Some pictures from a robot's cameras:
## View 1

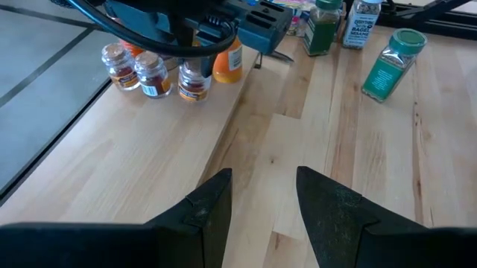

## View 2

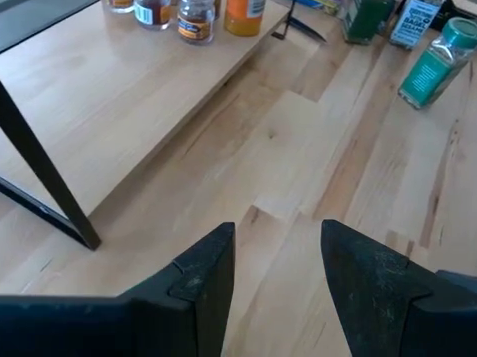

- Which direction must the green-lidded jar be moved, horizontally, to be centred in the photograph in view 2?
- Left.
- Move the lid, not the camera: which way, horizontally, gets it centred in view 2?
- Left.
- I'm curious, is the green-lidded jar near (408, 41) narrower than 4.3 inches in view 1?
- Yes.
